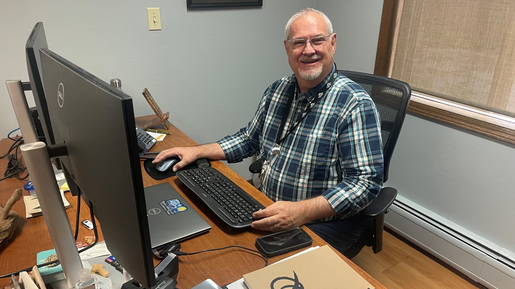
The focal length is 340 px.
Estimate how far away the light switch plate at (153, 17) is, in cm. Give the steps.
Edges: (153, 7), (155, 30)
Real size ≈ 12.5 cm
Apparent size = √((155 − 153)² + (30 − 7)²) = 23 px
Distance from the camera = focal length × real size ÷ apparent size = 340 × 12.5 ÷ 23 = 184.8 cm
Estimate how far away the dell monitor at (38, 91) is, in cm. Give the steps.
Edges: (38, 21), (48, 145)
Real size ≈ 30.1 cm
Apparent size = √((48 − 38)² + (145 − 21)²) = 124 px
Distance from the camera = focal length × real size ÷ apparent size = 340 × 30.1 ÷ 124 = 82.5 cm
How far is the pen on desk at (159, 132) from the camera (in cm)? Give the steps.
Edges: (146, 129), (171, 133)
Real size ≈ 13.3 cm
Apparent size = √((171 − 146)² + (133 − 129)²) = 25 px
Distance from the camera = focal length × real size ÷ apparent size = 340 × 13.3 ÷ 25 = 180.9 cm
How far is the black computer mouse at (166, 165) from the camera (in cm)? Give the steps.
Edges: (157, 170), (179, 158)
Real size ≈ 10.3 cm
Apparent size = √((179 − 157)² + (170 − 158)²) = 25 px
Distance from the camera = focal length × real size ÷ apparent size = 340 × 10.3 ÷ 25 = 140.1 cm
